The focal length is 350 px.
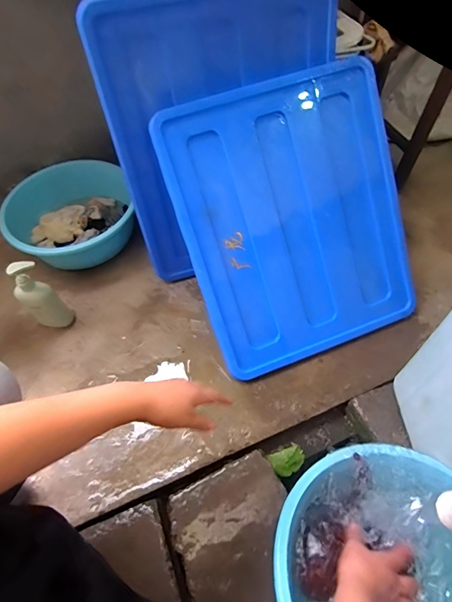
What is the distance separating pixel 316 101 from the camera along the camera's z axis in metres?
0.756

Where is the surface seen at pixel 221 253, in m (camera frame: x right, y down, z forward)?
(-0.009, -0.104, 0.778)

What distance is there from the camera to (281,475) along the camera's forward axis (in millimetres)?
744

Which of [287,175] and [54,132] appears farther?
[54,132]

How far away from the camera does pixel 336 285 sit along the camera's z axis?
0.845 metres

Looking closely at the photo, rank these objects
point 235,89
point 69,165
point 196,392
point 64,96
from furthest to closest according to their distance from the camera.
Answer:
point 69,165 > point 64,96 > point 235,89 > point 196,392

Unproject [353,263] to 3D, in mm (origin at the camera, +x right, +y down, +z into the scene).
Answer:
(303, -90, 841)

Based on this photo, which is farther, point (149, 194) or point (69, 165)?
point (69, 165)

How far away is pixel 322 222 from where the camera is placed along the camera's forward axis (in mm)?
803

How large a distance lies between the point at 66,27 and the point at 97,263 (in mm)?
551

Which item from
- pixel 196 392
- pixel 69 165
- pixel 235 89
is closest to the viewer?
pixel 196 392

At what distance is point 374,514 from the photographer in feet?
1.796

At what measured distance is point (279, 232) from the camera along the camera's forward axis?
795mm

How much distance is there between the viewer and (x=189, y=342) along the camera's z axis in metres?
0.872

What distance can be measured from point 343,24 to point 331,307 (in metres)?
0.629

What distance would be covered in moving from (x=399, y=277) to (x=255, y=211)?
1.263ft

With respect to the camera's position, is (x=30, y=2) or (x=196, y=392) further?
(x=30, y=2)

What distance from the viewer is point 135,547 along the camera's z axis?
0.625 m

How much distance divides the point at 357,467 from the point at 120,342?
0.581 meters

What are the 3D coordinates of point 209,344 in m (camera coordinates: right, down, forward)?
(-0.039, 0.107, 0.866)

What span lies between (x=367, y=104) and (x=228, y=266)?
459 mm

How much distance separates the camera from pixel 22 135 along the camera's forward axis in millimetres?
958

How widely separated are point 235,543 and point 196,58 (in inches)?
35.92
